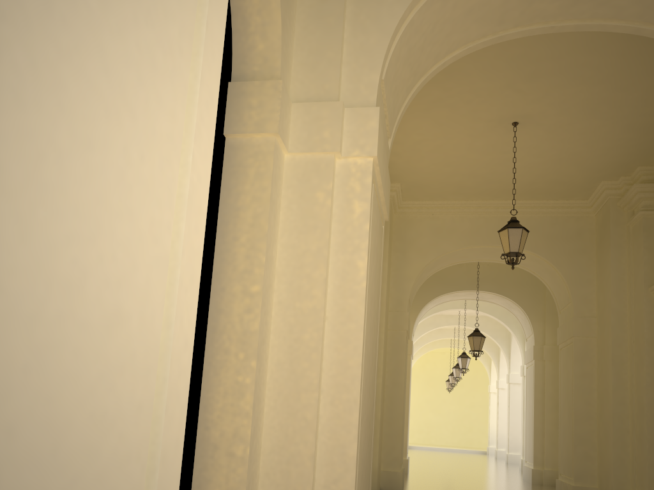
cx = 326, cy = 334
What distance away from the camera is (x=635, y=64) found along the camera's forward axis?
7.75m

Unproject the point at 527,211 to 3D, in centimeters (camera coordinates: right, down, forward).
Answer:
(452, -277, 1261)

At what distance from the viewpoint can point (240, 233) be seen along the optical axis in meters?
4.14

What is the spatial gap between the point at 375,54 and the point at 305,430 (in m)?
3.12

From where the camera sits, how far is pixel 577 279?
1229 centimetres

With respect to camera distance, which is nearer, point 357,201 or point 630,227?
point 357,201

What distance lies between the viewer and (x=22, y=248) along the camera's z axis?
677 millimetres

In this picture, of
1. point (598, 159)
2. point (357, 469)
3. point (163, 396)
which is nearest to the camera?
point (163, 396)

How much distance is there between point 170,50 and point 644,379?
11.1m

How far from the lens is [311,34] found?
4644 millimetres

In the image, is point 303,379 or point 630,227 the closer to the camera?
point 303,379

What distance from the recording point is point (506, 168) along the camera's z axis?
1108 centimetres

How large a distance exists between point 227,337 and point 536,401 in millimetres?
14172

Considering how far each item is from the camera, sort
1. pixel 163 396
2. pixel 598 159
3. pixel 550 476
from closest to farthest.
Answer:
pixel 163 396, pixel 598 159, pixel 550 476

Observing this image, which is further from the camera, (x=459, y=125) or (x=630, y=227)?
(x=630, y=227)

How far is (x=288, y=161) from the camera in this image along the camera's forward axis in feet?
14.8

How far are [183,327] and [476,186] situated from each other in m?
11.8

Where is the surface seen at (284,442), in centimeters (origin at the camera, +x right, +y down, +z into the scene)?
(-31, 80, 415)

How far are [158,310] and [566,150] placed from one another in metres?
10.8

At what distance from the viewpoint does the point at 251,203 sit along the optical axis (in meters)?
4.17

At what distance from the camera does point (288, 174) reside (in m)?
4.48

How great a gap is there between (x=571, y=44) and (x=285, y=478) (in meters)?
6.91

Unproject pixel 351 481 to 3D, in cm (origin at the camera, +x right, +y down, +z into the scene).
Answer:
(18, 109, 412)
